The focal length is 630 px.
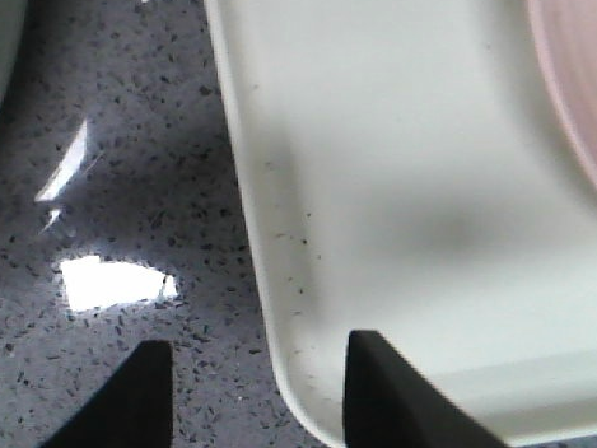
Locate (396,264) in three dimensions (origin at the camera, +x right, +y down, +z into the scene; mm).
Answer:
(27, 11, 173)

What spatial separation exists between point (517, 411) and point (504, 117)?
0.262 feet

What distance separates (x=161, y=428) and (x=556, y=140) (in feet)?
0.41

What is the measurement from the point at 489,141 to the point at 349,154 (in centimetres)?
3.6

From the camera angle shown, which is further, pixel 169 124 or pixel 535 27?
pixel 169 124

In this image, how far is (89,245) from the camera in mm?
170

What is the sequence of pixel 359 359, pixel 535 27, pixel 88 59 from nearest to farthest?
pixel 359 359 → pixel 535 27 → pixel 88 59

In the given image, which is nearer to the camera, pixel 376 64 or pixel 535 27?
pixel 535 27

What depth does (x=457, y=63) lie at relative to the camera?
16.5cm

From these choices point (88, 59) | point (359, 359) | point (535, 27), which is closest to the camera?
point (359, 359)

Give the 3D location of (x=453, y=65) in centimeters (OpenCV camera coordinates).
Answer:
(4.0, -4.1, 16.5)

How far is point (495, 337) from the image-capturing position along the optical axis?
0.582 feet

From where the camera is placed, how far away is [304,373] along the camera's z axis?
0.17 m

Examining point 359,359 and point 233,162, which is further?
point 233,162

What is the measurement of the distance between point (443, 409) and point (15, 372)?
132 mm

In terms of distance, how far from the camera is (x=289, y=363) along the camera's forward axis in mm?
171

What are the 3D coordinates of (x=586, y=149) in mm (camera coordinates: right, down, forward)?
(64, -17, 147)

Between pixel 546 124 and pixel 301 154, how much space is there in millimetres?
64

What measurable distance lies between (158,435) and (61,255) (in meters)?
0.09

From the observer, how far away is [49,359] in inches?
6.88

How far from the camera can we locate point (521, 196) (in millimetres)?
171

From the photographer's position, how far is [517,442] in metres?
0.17

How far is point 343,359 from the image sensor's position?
17.7 centimetres
